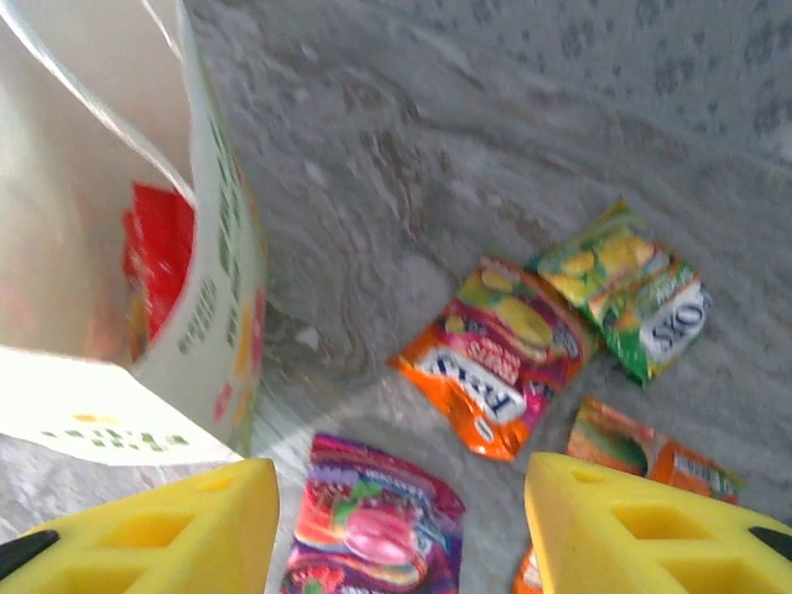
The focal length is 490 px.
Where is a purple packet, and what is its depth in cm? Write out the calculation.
Location: (371, 531)
Endpoints: (300, 512), (462, 547)
Apparent size = sqrt((462 - 300)^2 + (547 - 512)^2) = 166 px
Real size: about 12.1 cm
Distance = focal length * real size / apparent size = 490 * 12.1 / 166 = 35.7 cm
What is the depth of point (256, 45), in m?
0.570
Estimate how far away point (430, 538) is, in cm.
33.5
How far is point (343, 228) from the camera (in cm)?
47.4
